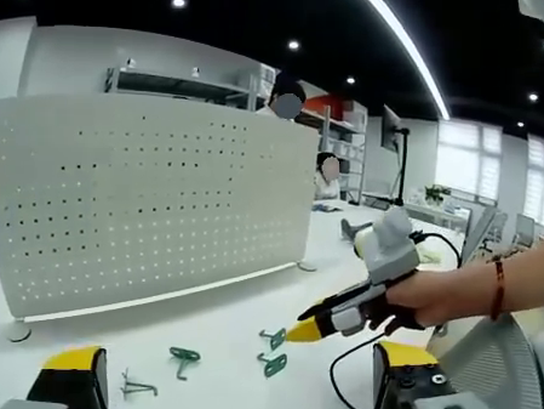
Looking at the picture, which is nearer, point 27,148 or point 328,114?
point 27,148

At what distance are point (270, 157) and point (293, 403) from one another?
1.549ft

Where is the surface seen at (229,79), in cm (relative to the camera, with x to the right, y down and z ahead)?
(-53.1, -174.4, 322.6)

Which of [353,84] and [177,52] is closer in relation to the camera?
[177,52]

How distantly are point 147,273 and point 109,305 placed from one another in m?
0.096

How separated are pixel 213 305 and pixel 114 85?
82.36 inches

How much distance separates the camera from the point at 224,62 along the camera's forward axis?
123.11 inches

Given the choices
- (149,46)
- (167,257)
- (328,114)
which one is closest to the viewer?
(167,257)

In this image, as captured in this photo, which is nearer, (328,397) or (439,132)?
(328,397)

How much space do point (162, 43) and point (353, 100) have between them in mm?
3988

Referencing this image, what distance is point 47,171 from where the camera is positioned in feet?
0.873

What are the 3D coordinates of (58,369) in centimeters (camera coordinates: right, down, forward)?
(-7.6, 5.9, 5.4)

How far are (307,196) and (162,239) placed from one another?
1.286 feet

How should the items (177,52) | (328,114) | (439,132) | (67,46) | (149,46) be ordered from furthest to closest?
(439,132) > (328,114) > (177,52) > (149,46) > (67,46)

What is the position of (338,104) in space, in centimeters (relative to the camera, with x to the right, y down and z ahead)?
(143.2, -207.6, 496.2)

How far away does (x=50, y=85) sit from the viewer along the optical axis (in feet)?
5.427

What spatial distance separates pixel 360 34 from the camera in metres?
2.867

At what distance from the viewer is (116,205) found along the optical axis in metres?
0.355

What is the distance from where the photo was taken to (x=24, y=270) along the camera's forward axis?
9.81 inches

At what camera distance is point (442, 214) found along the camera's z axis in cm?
273.6

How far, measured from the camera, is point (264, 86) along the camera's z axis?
2.966 meters

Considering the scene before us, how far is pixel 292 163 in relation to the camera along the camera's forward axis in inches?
24.22

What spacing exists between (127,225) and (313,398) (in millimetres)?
383
